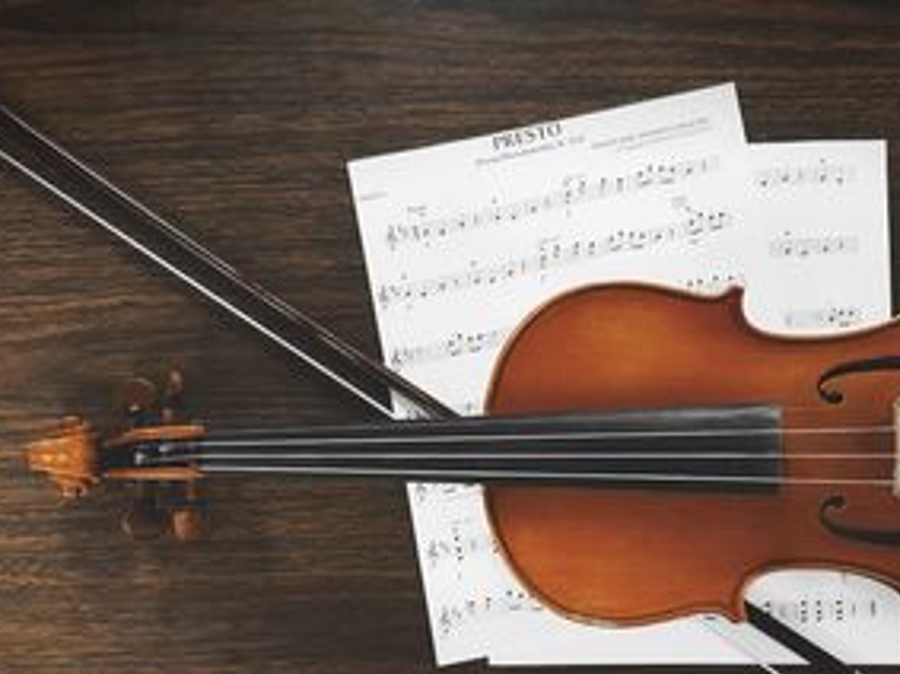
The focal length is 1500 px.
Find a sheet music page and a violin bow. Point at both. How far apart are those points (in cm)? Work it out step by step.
Sheet music page: at (535, 252), depth ≈ 78.2 cm
Violin bow: at (386, 383), depth ≈ 76.3 cm
Difference in the image plane ≈ 10.2 cm
Depth difference = 78.2 - 76.3 = 1.9 cm
Distance = √(difference in the image plane² + depth difference²) = √(10.2² + 1.9²) = 10.4 cm
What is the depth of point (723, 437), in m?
0.66
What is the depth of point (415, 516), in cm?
78.8
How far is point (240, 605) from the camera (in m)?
0.80
